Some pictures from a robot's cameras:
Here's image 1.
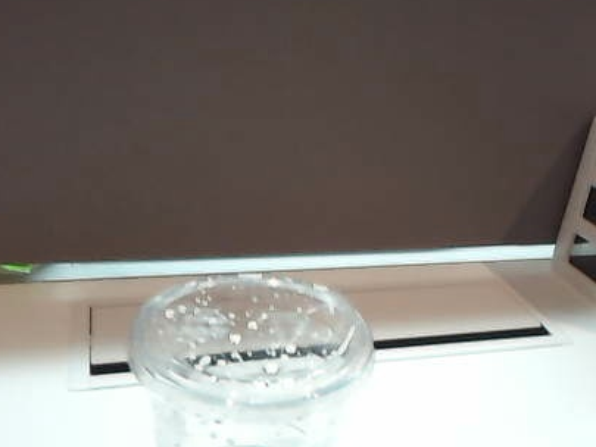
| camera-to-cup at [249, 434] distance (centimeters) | 23.7 |
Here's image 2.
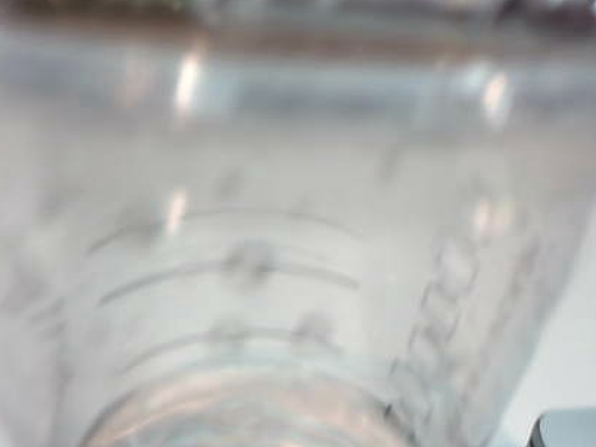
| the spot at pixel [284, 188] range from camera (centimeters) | 31.7 |
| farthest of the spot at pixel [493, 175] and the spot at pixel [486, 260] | spot at pixel [493, 175] |
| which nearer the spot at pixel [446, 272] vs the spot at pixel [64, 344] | spot at pixel [64, 344] |
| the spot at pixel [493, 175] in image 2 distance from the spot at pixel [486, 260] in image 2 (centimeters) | 8.3 |
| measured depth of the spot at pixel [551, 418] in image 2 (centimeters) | 18.3 |
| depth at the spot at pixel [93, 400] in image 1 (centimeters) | 44.5 |
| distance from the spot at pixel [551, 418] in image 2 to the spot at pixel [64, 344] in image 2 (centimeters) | 15.3 |
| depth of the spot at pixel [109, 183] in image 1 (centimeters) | 54.6 |
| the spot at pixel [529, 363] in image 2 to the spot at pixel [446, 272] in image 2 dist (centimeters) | 5.5 |
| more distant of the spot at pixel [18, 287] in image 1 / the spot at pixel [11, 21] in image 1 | spot at pixel [18, 287] in image 1 |
